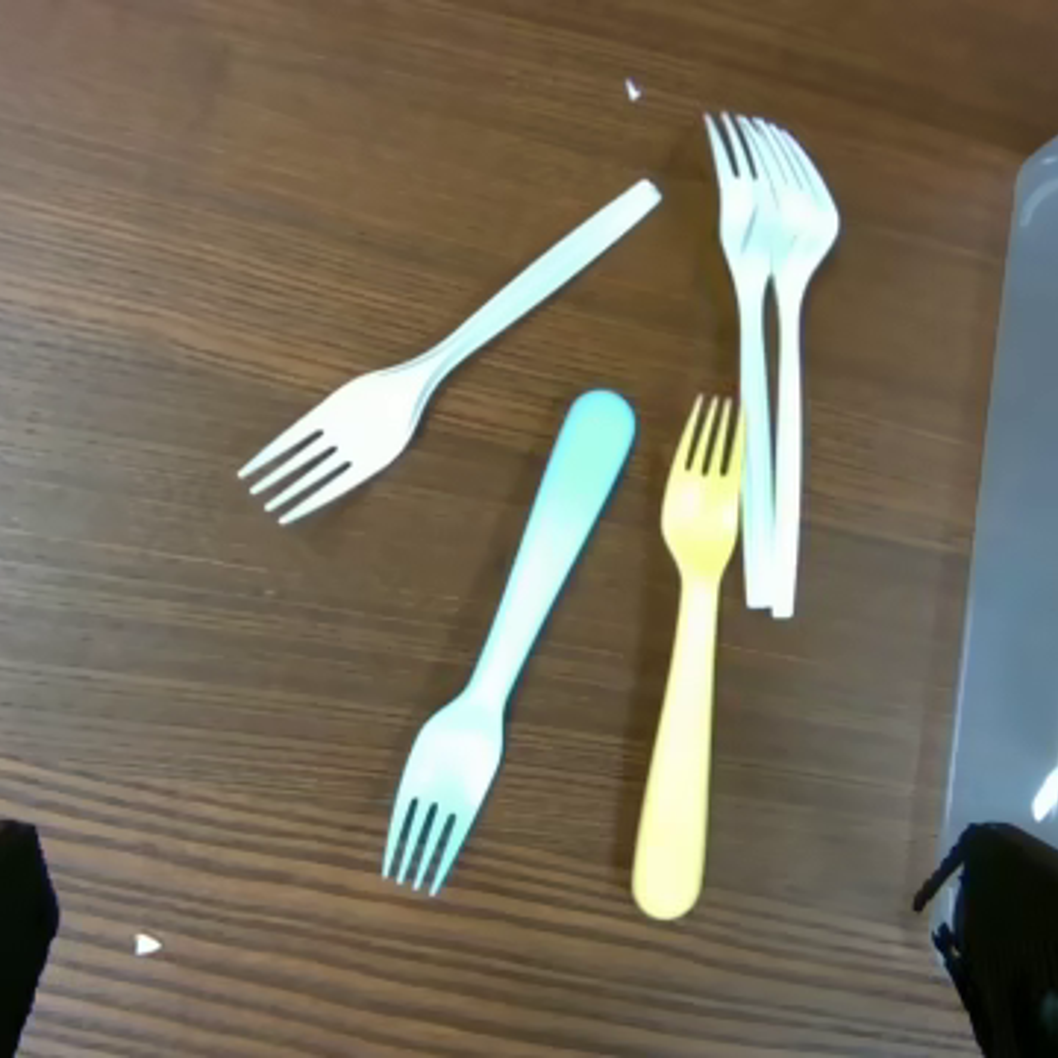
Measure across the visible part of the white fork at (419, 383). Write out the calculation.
Physical size ≈ 16.0 cm
Endpoints: (270, 498), (659, 199)
Apparent size = √((659 - 270)² + (498 - 199)²) = 491 px
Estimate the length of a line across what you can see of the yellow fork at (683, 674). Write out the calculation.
Physical size ≈ 16.2 cm
Endpoints: (659, 918), (712, 401)
Apparent size = √((712 - 659)² + (918 - 401)²) = 520 px
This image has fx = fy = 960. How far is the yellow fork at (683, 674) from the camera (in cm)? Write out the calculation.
Depth = focal length × physical size / apparent size = 960 × 16.2 / 520 = 29.9 cm
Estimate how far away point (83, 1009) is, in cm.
25.6
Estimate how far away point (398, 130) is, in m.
0.30
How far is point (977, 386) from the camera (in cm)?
33.4
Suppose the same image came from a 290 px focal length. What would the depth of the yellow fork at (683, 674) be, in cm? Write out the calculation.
Depth = focal length × physical size / apparent size = 290 × 16.2 / 520 = 9.0 cm
